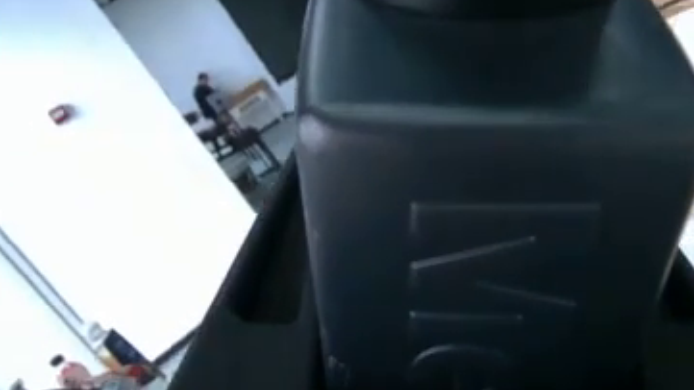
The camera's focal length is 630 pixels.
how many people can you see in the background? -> Just one
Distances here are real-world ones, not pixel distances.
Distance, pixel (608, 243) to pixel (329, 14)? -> 1.4in
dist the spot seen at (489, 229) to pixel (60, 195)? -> 147.7in
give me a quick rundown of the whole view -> A large dark housing with raised lettering fills the middle and right of the frame. Behind it is a tilted view of a room with white walls, and a person in dark clothes is near some furniture in the background. Some cluttered items, including what look like bottles, sit at the bottom left.
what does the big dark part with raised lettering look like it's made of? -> It looks like molded black plastic.
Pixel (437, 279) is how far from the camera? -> 2.5in
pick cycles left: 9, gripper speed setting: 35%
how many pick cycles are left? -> 9 pick cycles
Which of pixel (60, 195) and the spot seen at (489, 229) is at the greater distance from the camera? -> Pixel (60, 195)
